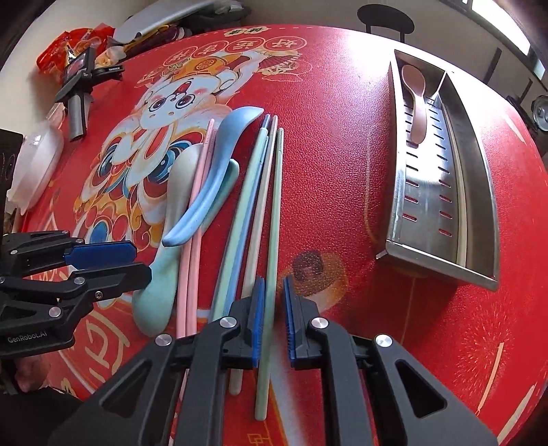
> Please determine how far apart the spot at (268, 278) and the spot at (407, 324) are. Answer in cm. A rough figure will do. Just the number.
10
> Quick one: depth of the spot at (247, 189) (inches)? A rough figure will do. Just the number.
6
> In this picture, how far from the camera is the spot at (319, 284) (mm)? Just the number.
130
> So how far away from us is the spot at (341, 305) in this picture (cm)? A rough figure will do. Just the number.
12
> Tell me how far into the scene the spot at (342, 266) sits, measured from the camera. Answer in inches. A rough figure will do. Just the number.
5
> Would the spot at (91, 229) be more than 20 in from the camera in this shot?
no
